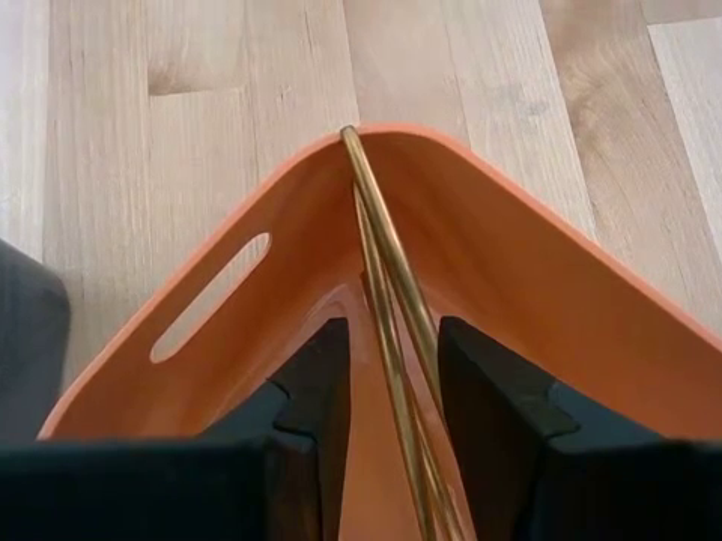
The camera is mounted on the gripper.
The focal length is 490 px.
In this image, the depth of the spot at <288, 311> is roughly 18.6cm.
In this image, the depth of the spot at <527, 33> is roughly 23.7cm.
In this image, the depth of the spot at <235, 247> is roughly 13.2cm.
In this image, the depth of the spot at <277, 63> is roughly 23.1cm.
